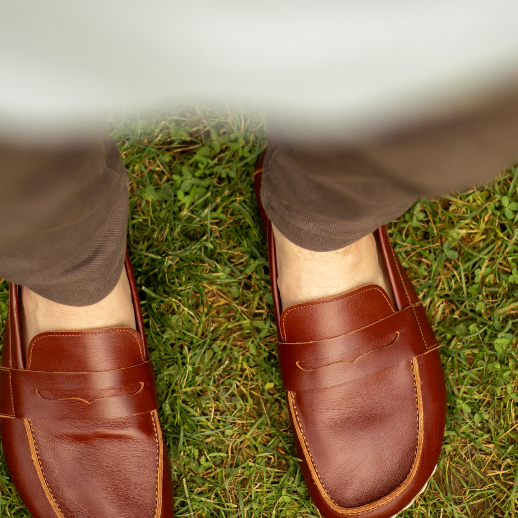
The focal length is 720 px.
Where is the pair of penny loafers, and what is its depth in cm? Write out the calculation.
Location: (124, 445)
Endpoints: (5, 452), (444, 380)
Span in pixels = √((444 − 5)² + (452 − 380)²) = 445 px
Real span ≈ 28.6 cm
Distance = focal length × real span ÷ span in pixels = 720 × 28.6 ÷ 445 = 46.3 cm
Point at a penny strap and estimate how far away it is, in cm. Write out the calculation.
Location: (356, 350)
Endpoints: (282, 374), (430, 328)
Span in pixels = √((430 − 282)² + (374 − 328)²) = 155 px
Real span ≈ 9.8 cm
Distance = focal length × real span ÷ span in pixels = 720 × 9.8 ÷ 155 = 45.5 cm
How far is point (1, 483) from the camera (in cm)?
50.8
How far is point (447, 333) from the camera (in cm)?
51.7
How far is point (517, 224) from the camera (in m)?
0.524
